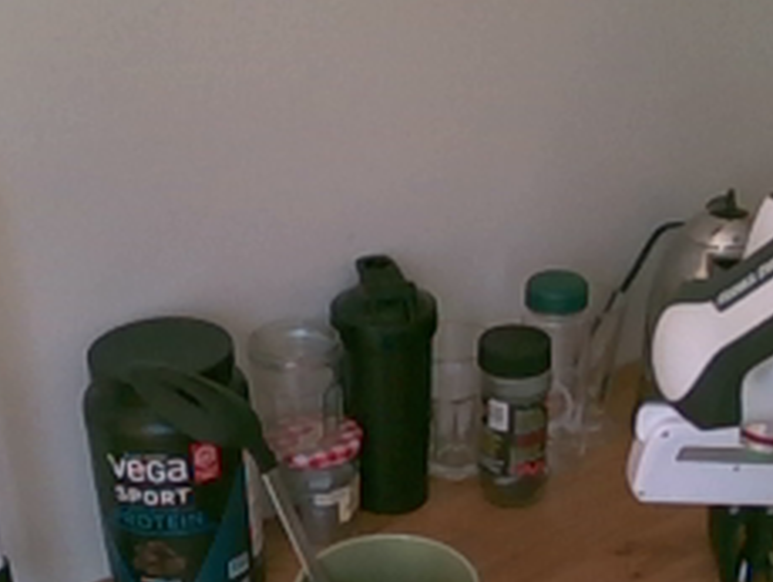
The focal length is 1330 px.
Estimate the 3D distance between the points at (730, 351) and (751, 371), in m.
0.022
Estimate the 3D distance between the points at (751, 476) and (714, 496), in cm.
3.2
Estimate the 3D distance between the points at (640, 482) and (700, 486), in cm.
4.7
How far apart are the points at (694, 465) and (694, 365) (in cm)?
20.0
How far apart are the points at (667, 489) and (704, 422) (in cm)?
18.4
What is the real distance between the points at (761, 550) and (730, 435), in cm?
12.1
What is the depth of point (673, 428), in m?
0.998
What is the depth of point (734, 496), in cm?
103.0
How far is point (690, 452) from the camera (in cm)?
101.2
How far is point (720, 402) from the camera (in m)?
0.832
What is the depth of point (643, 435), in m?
1.015
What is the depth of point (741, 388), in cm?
82.5
